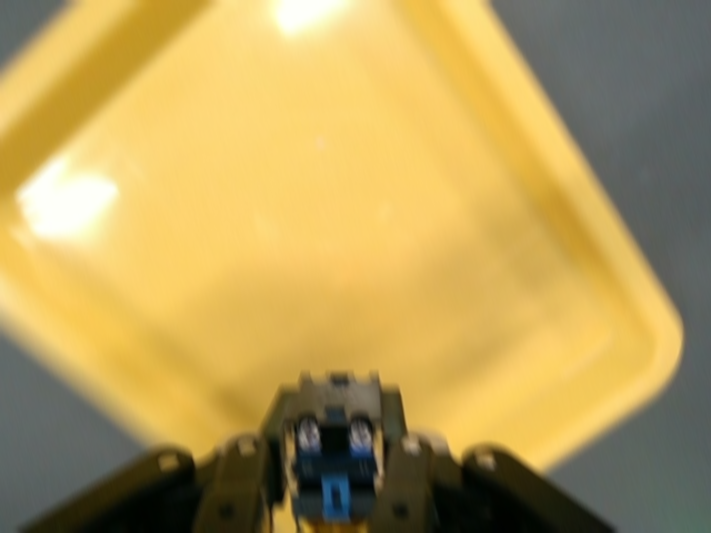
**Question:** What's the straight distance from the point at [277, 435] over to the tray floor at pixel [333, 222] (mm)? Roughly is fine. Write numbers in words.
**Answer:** one hundred thirty-one millimetres

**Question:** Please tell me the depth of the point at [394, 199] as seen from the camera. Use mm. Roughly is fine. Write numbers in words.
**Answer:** two hundred thirty-two millimetres

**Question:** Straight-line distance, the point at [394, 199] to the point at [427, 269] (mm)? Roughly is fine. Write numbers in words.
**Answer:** forty-four millimetres

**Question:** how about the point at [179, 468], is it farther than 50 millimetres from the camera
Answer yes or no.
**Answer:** yes

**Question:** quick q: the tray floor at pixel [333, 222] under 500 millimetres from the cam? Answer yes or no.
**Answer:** yes

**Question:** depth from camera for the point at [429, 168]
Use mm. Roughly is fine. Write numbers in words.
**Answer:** two hundred twenty-nine millimetres

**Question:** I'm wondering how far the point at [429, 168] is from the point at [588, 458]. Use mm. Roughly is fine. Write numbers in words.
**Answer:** two hundred thirty-three millimetres

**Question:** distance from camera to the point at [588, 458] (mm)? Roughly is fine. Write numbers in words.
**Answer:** two hundred ninety-seven millimetres

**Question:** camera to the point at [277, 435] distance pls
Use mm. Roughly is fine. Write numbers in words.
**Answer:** one hundred twenty-six millimetres

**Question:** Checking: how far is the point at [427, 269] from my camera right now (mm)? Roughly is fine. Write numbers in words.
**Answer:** two hundred forty-five millimetres

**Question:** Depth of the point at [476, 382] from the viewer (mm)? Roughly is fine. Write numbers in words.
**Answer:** two hundred seventy millimetres

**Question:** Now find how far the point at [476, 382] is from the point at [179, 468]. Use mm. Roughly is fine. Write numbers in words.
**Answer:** two hundred three millimetres

